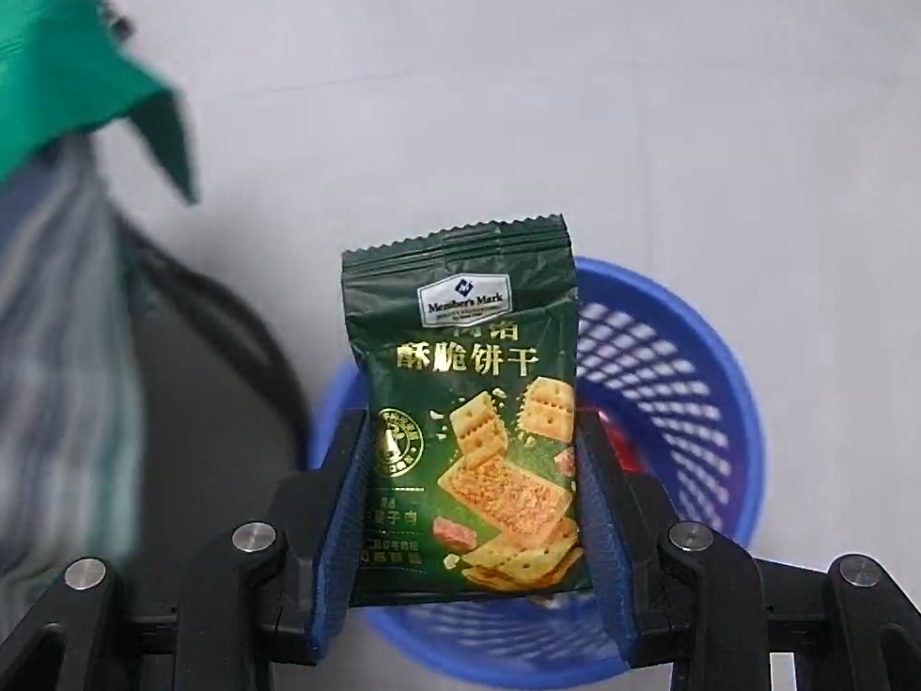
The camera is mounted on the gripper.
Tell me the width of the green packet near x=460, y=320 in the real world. 4.1 centimetres wide.
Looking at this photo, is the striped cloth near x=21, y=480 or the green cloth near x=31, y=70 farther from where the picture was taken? I'd go with the green cloth.
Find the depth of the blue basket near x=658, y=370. Roughly 38.6 centimetres.
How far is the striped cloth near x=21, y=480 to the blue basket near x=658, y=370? Around 38.2 centimetres, point to point.
